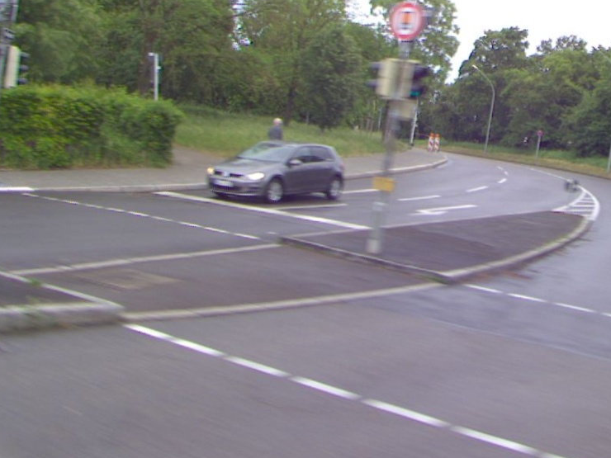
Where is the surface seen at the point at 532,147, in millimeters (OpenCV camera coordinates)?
(20858, -7248, 72297)

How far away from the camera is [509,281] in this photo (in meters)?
12.6

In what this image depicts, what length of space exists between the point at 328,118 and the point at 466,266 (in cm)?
2647

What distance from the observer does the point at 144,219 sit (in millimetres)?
15718

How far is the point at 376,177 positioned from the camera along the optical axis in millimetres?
30897

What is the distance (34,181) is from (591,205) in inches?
732

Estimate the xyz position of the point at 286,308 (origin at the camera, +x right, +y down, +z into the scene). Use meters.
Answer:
(-0.18, 0.83, 9.16)

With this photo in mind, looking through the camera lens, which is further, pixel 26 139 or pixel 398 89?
pixel 398 89

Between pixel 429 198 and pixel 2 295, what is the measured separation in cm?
1904

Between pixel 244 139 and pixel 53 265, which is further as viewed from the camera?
pixel 244 139

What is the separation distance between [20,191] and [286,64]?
25672 mm

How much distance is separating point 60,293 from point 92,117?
15.2 m

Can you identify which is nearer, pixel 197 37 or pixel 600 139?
pixel 197 37

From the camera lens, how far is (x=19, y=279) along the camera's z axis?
958cm

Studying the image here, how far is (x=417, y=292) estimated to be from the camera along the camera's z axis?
430 inches

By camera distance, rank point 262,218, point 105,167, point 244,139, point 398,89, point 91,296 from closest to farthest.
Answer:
point 91,296
point 262,218
point 105,167
point 244,139
point 398,89

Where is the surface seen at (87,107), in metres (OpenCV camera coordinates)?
(-5.52, -3.07, 22.66)

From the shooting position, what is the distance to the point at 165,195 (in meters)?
21.1

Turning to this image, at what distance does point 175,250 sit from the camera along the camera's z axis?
41.0 ft

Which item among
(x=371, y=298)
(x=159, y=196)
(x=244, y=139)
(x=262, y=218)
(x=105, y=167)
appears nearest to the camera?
(x=371, y=298)

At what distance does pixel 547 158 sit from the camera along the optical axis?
2716 inches

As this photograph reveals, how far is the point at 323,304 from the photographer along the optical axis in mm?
9512

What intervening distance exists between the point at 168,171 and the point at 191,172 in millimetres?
735
